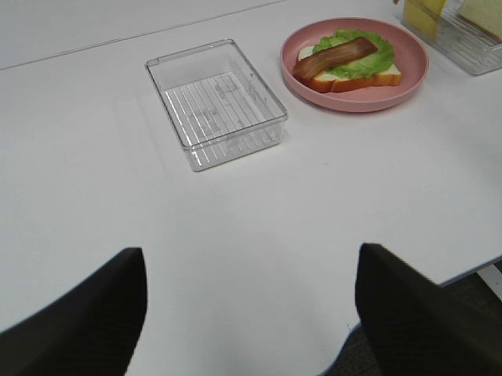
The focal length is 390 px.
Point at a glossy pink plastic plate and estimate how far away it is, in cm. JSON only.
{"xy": [412, 60], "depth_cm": 57.0}
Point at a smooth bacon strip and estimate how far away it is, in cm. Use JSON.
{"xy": [342, 54], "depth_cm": 55.7}
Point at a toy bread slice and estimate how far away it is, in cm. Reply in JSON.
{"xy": [325, 82], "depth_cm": 54.1}
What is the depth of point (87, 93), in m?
0.579
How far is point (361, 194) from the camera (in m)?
0.440
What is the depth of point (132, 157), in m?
0.492
